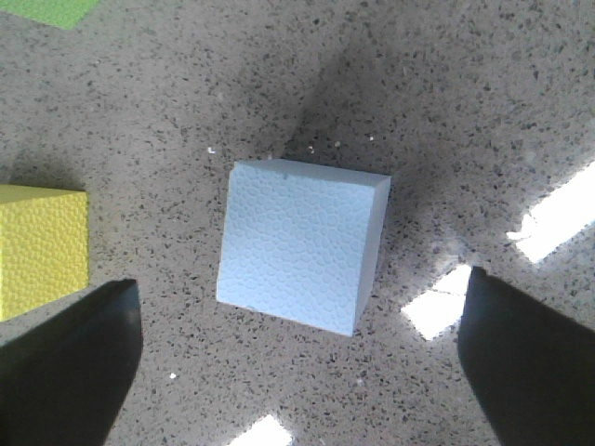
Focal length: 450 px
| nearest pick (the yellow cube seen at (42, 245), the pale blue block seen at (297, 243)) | the pale blue block |
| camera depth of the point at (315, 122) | 23.2 centimetres |
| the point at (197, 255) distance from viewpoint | 26.0 centimetres |
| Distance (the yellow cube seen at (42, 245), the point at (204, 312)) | 9.4 centimetres |
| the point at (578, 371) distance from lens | 6.7 centimetres |
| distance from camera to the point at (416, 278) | 22.6 centimetres |
